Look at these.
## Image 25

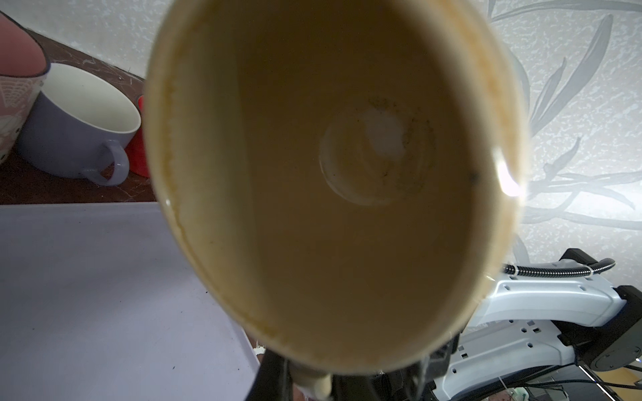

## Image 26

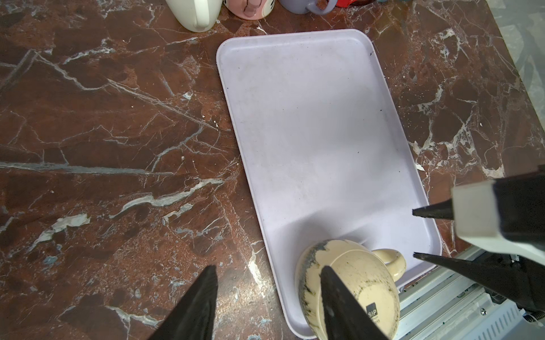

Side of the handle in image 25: left.
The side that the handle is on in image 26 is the right.
